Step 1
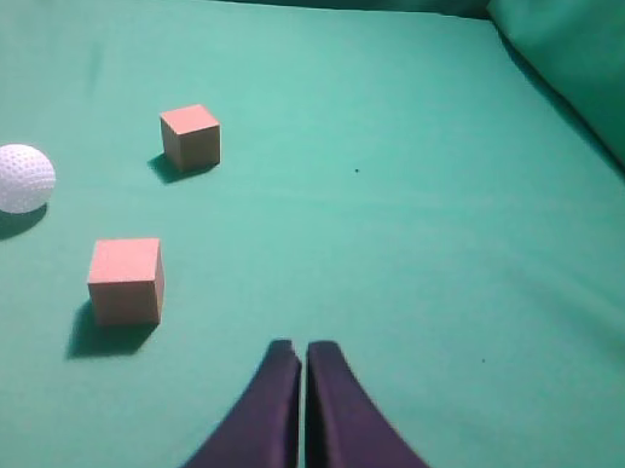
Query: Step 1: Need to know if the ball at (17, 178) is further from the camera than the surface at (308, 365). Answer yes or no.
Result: yes
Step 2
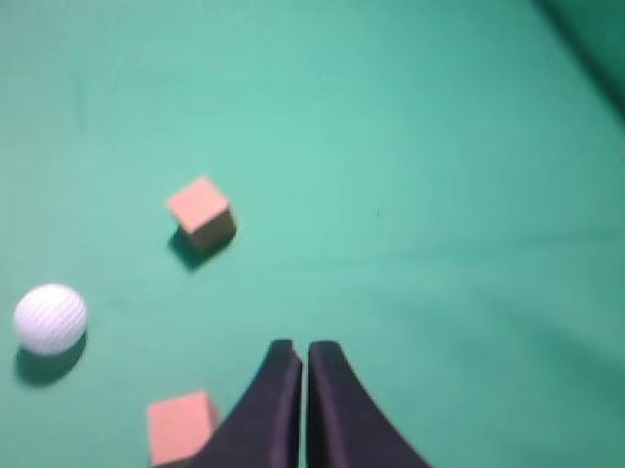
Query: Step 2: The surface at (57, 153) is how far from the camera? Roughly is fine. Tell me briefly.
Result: The depth of the surface at (57, 153) is 446mm.
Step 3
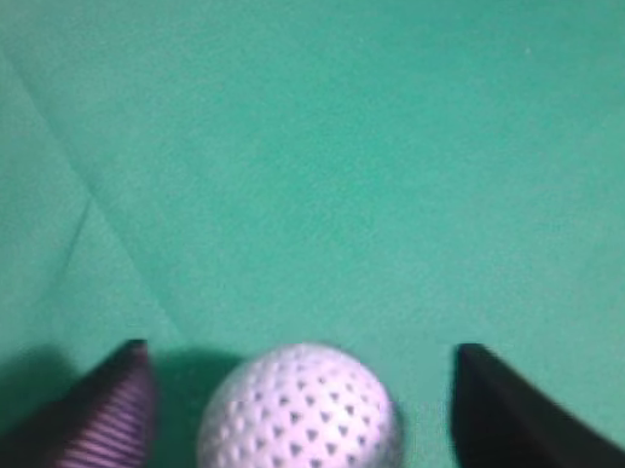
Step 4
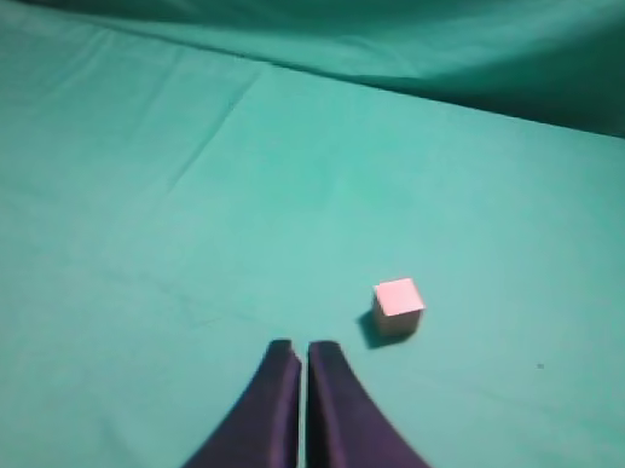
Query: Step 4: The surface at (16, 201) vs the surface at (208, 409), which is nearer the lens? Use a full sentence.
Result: Of the surface at (16, 201) and the surface at (208, 409), the one in front from the camera's view is the surface at (208, 409).
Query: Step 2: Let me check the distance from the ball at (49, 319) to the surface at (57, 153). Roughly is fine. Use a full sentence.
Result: Measured in 3D, the distance from the ball at (49, 319) to the surface at (57, 153) is 162mm.
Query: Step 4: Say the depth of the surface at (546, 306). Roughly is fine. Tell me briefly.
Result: The surface at (546, 306) appears at a camera distance of 475mm.
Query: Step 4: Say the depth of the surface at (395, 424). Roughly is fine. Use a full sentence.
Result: The distance from the camera to the surface at (395, 424) is 411mm.
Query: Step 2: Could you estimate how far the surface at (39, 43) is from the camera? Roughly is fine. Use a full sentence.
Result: The camera's distance to the surface at (39, 43) comes out to 515mm.
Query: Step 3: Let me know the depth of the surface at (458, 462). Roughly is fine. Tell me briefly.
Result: The surface at (458, 462) is at a depth of 115mm.
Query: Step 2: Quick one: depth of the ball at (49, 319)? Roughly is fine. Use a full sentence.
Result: The z-distance from the camera to the ball at (49, 319) is 335mm.
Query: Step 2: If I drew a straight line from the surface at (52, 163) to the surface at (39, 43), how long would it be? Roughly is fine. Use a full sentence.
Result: The Euclidean distance from the surface at (52, 163) to the surface at (39, 43) measures 145mm.
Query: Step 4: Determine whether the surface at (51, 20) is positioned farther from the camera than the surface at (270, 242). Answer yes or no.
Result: yes
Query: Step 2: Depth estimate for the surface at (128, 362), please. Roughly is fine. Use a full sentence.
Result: In camera coordinates, the surface at (128, 362) has a depth of 355mm.
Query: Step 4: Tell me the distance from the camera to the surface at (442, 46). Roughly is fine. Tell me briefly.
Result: The surface at (442, 46) sits 647mm from the camera.
